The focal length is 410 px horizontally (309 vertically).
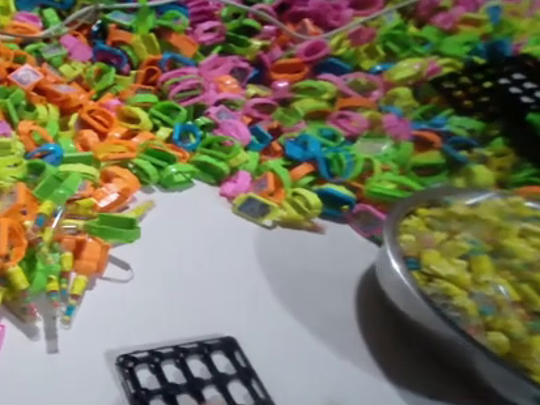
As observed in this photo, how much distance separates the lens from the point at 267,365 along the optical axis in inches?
15.84

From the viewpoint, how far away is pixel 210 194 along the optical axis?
59.5 cm

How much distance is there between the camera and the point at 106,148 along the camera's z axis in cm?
54.5

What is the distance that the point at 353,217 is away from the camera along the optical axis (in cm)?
66.8

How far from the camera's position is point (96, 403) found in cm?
29.1

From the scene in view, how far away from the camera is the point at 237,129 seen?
65.4 cm

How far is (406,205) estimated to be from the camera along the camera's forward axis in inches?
23.09

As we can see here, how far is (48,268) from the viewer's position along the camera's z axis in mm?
331
